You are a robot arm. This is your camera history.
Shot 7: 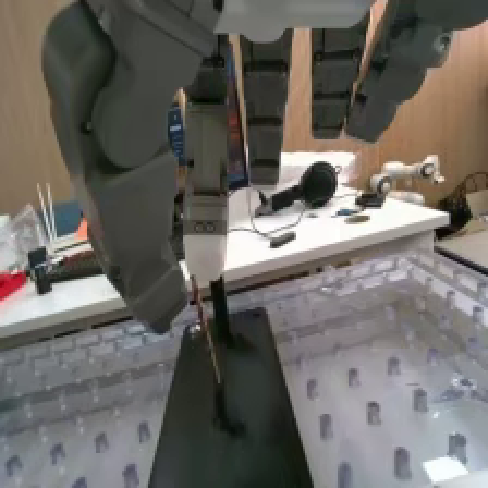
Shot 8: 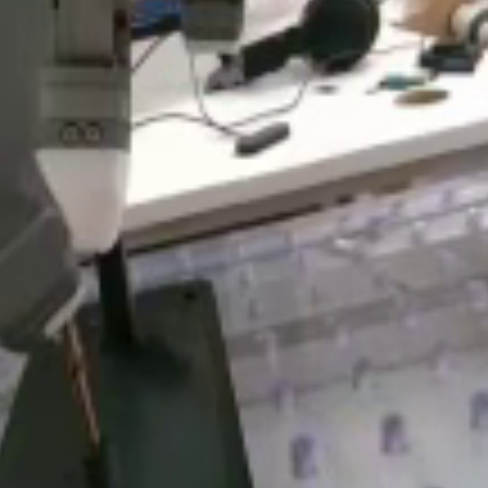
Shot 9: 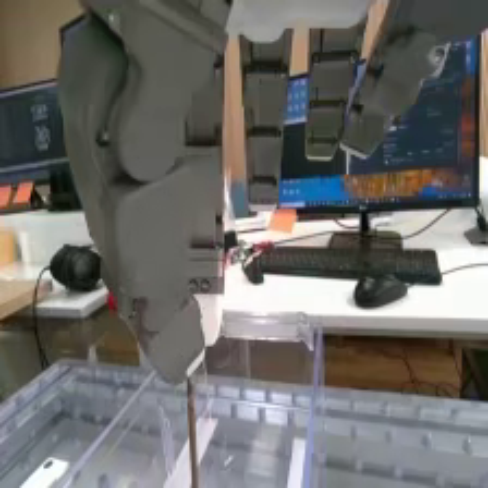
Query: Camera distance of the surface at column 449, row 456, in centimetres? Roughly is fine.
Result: ~20 centimetres
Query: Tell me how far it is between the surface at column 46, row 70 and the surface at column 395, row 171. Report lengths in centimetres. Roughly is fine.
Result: ~291 centimetres
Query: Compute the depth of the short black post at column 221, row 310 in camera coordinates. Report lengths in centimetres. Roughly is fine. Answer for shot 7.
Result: ~21 centimetres
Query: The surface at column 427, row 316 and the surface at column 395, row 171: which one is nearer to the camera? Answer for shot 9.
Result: the surface at column 427, row 316
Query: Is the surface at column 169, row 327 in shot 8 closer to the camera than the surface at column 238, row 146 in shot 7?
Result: yes
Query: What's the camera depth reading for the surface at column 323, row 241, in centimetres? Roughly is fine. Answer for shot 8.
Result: ~28 centimetres
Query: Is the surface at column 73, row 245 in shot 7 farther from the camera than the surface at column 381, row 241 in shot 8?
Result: yes
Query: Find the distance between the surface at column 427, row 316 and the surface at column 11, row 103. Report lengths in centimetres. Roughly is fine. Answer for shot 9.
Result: ~157 centimetres
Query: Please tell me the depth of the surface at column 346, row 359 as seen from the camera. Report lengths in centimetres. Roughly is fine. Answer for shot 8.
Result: ~20 centimetres
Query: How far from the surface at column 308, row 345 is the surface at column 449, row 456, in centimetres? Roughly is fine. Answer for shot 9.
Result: ~10 centimetres
